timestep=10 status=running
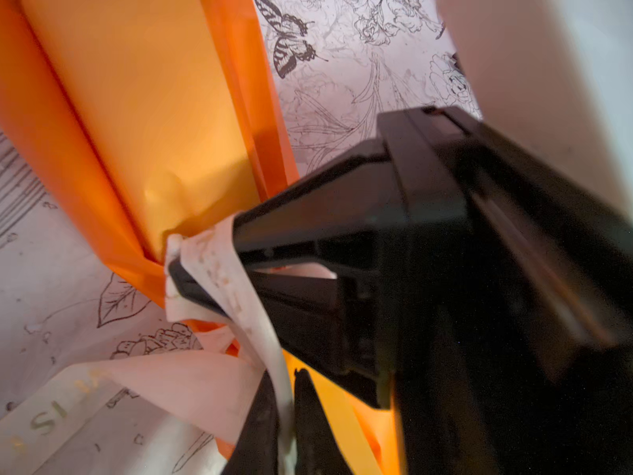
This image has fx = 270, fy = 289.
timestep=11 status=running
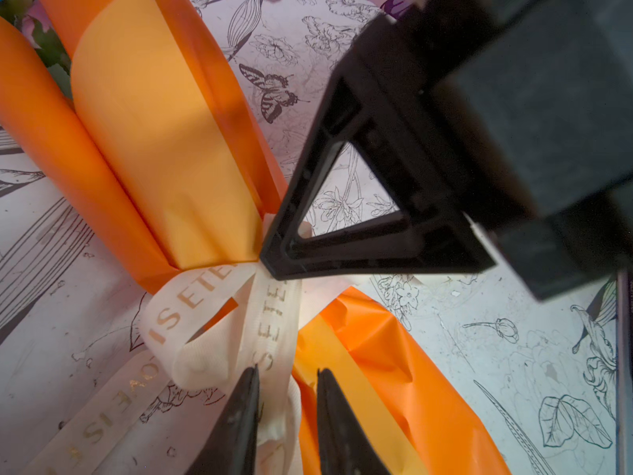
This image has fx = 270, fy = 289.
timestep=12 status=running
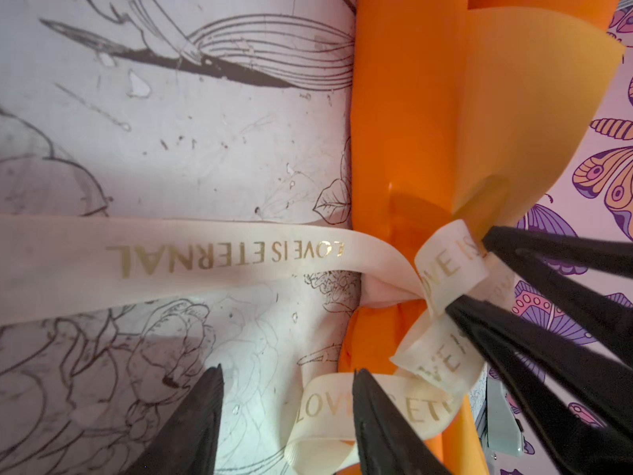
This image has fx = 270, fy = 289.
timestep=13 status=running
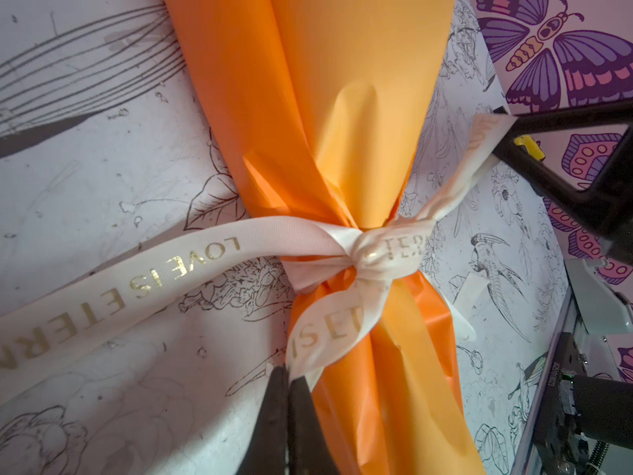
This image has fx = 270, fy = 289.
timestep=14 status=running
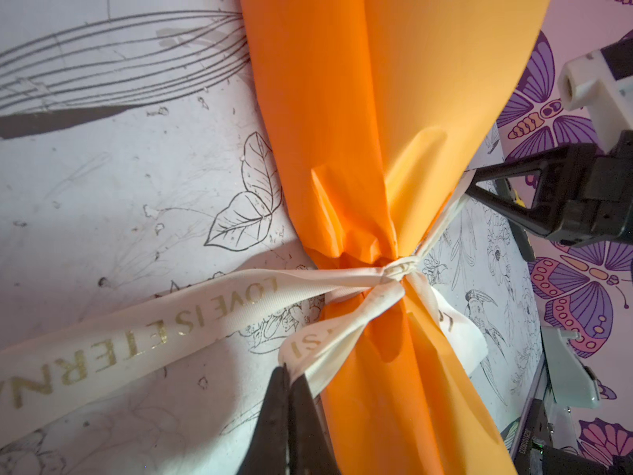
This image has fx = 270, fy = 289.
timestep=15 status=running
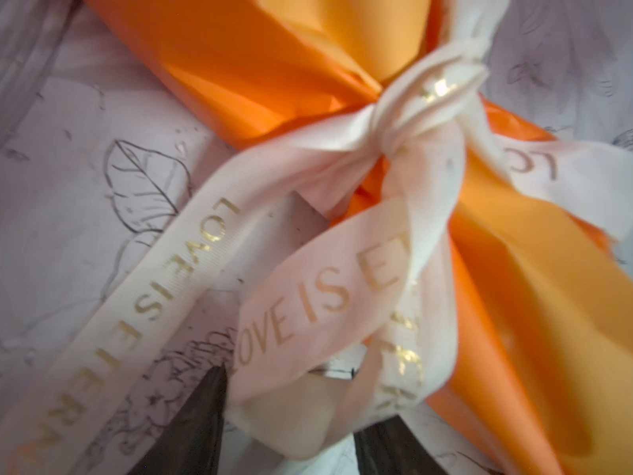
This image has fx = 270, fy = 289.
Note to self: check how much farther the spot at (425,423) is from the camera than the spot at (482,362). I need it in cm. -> 6 cm
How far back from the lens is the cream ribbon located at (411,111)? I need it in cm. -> 7 cm
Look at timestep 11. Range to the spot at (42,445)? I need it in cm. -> 12 cm
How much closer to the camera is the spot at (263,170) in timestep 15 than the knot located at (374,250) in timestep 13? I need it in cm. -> 3 cm
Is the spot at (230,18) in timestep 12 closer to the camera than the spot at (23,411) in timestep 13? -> no
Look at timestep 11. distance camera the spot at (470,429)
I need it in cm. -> 15 cm
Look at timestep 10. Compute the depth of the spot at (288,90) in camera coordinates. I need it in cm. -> 23 cm
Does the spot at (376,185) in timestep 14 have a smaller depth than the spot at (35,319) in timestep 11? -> yes
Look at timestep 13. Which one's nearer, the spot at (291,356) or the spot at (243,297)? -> the spot at (291,356)
